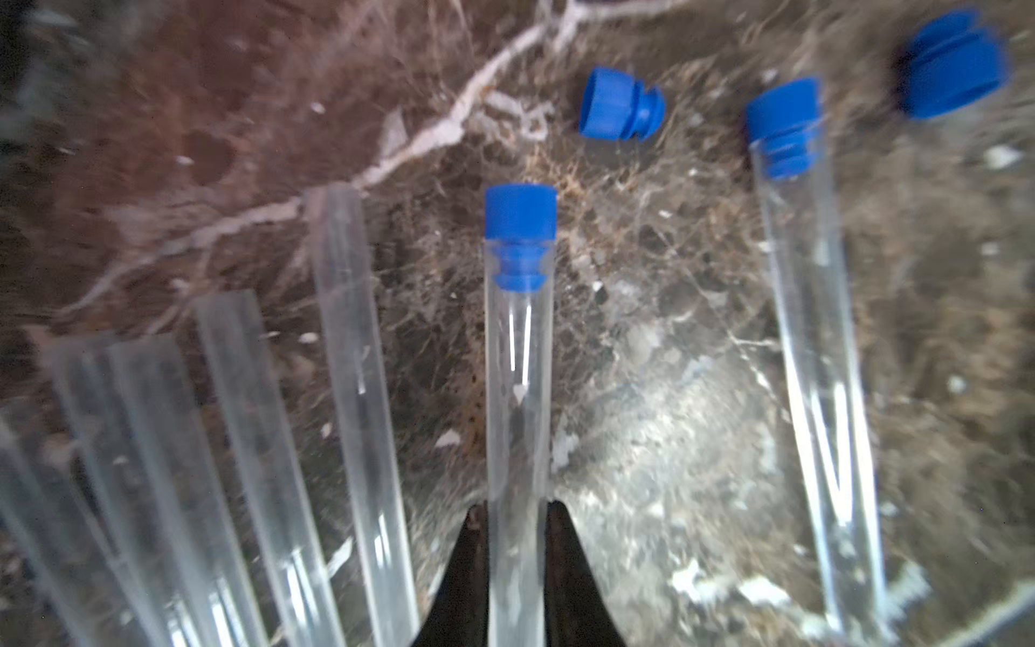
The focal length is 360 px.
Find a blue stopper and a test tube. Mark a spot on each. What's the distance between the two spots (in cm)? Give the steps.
Blue stopper: pixel (623, 111), depth ≈ 9.3 cm
Test tube: pixel (785, 124), depth ≈ 9.3 cm
Gap in the image plane ≈ 4.1 cm
Depth gap = 9.3 − 9.3 = 0.0 cm
Straight-line distance = √(gap in the image plane² + depth gap²) = √(4.1² + 0.0²) = 4.1 cm
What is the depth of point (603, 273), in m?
0.111
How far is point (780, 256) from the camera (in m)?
0.105
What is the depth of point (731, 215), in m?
0.107
